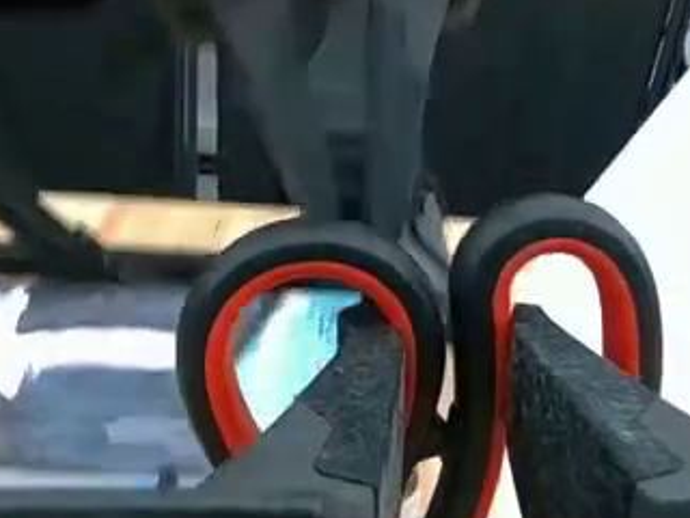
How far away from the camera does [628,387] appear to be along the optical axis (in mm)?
76

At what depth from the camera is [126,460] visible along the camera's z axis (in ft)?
1.035

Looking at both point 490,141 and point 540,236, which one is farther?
point 490,141

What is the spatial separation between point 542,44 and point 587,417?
1.237 m

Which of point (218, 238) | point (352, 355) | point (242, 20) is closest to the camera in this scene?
point (352, 355)

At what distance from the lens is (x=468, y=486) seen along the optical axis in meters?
0.107

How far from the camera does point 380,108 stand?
0.146 meters

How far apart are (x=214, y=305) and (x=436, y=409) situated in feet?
0.120

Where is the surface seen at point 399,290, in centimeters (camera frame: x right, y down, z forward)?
(0.8, 0.4, 9.8)

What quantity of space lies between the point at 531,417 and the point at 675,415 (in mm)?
18

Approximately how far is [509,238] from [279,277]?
0.108ft

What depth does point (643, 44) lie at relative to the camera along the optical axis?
1.204 metres

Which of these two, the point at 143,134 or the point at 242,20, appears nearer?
the point at 242,20

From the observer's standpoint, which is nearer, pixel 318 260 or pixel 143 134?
pixel 318 260

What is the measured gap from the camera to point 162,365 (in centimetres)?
37.0

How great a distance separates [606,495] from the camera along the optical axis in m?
0.063

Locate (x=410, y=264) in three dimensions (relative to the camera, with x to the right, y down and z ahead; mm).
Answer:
(10, 1, 101)

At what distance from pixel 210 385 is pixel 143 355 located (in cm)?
29.0

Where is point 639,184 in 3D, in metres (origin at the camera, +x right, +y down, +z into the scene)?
(0.155, -0.039, 0.358)

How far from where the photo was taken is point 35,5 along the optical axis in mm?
176

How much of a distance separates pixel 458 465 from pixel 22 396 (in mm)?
294

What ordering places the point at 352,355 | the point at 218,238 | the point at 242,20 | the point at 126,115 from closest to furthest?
the point at 352,355 → the point at 242,20 → the point at 218,238 → the point at 126,115

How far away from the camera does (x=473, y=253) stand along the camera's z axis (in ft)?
0.327
